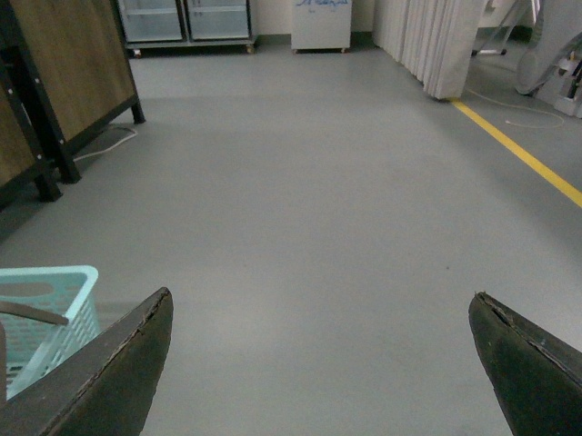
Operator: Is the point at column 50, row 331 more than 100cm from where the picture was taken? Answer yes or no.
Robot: no
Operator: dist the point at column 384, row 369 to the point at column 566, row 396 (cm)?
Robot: 70cm
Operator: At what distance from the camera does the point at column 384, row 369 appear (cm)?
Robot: 70cm
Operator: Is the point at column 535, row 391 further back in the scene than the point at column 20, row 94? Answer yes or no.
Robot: no
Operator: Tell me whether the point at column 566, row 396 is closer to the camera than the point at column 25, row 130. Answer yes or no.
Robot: yes
